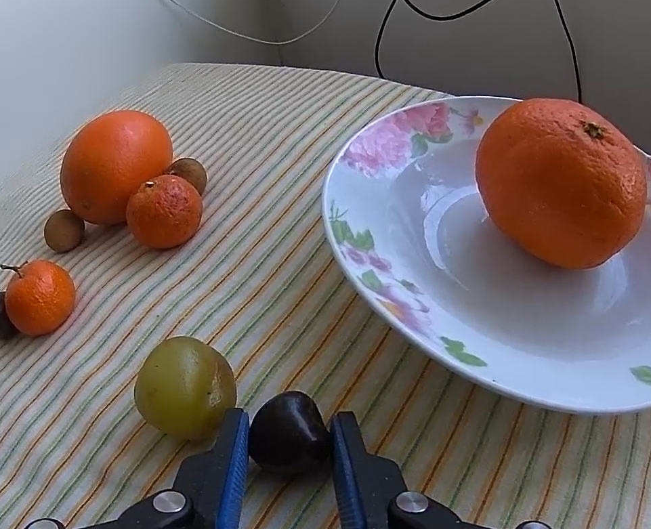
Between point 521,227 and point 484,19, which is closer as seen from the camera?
point 521,227

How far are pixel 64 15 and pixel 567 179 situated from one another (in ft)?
1.465

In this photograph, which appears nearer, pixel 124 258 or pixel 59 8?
pixel 124 258

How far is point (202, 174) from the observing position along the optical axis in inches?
8.91

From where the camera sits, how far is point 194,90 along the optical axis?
354 millimetres

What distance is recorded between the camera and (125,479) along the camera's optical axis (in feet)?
0.381

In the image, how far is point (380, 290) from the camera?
0.416ft

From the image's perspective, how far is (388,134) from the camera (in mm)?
195

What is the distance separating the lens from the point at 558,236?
5.22 inches

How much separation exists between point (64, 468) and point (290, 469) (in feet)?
0.296

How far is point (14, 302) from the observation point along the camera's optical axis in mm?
156

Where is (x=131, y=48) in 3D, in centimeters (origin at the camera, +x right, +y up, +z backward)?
(-20.8, 25.2, -38.8)

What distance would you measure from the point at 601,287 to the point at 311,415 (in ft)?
0.425

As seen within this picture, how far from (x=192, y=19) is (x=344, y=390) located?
0.493m

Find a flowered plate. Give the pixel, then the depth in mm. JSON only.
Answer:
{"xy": [417, 324], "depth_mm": 118}

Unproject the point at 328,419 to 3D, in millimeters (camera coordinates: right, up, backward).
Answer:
(2, -50, -128)

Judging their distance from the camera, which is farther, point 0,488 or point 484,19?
point 484,19

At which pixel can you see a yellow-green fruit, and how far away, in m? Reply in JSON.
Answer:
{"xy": [185, 388], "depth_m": 0.113}

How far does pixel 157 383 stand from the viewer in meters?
0.113
